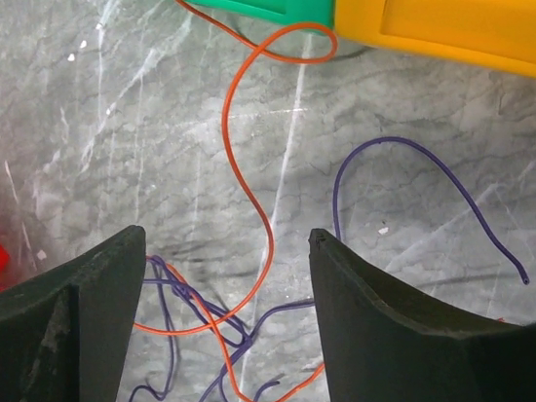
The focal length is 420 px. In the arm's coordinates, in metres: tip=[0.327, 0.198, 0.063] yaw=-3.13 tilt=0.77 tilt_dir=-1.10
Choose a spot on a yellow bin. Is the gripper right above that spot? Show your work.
Yellow bin: at (459, 5)
Where the gripper would land: (275, 202)
Offset right in the picture ≈ 0.069 m
Offset up in the picture ≈ 0.073 m
Picture right, in the arm's axes = (cos(yaw), sin(yaw)) = (cos(-3.13), sin(-3.13)) = (-1.000, -0.012)
Picture up, in the arm's axes = (-sin(yaw), cos(yaw)) = (0.012, -1.000)
Move = offset right × picture right + offset up × picture up = 0.069 × (-1.000, -0.012) + 0.073 × (0.012, -1.000) = (-0.068, -0.074) m
Target = tip + move = (0.327, 0.198) + (-0.068, -0.074) = (0.259, 0.124) m
Length of the move = √((-0.068)² + (-0.074)²) = 0.100 m
Lined up (within 0.02 m)? 0.100 ≥ 0.02, so no
